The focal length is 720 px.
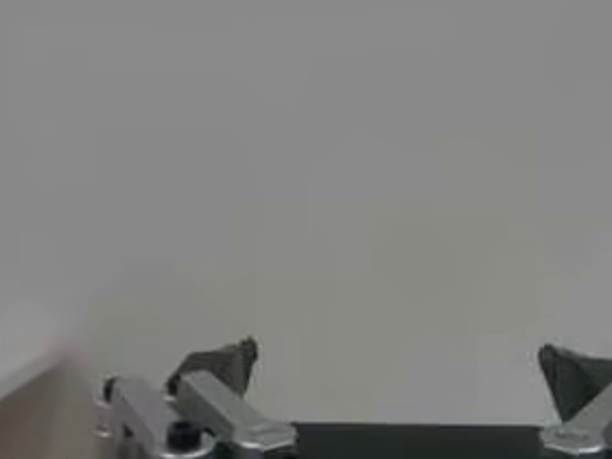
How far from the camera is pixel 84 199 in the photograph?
712 millimetres

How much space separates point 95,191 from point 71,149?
0.046m

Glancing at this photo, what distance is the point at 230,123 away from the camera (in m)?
0.674

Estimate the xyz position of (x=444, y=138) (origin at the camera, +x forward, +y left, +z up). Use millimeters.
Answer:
(638, -126, 82)

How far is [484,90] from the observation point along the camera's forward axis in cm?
62.6

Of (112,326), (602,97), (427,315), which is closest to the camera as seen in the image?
(602,97)

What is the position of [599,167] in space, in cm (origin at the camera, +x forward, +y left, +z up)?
(61.6, -26.1, 5.5)

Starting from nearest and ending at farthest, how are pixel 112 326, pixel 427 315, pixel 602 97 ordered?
pixel 602 97
pixel 427 315
pixel 112 326

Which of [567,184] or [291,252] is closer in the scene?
[567,184]

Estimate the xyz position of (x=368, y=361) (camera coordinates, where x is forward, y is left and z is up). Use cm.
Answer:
(67.6, -6.0, -12.2)

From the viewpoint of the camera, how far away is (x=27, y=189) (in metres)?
0.722

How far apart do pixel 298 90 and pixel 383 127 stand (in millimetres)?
85

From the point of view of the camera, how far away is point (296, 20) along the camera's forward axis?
0.651 meters

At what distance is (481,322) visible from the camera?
25.63 inches

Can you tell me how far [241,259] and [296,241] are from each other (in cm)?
5.5

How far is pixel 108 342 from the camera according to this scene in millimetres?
726

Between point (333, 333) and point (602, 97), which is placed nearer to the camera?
point (602, 97)

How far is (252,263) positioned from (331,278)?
7.6 centimetres

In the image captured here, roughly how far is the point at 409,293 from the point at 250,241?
0.156 m

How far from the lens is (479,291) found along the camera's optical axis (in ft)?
2.127

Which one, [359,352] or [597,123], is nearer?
[597,123]

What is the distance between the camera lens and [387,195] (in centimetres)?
65.4

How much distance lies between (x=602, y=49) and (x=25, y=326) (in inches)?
23.86
